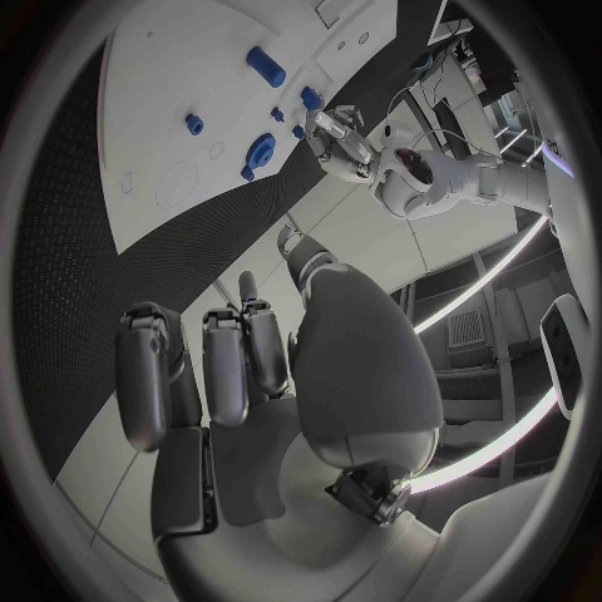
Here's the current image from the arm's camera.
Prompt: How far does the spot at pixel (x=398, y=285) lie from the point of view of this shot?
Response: About 148.4 centimeters.

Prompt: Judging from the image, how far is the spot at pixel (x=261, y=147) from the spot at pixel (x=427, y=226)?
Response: About 159.5 centimeters.

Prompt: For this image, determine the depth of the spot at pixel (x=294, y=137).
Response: About 31.0 centimeters.

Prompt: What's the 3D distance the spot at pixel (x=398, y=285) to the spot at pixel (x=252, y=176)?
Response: About 162.3 centimeters.

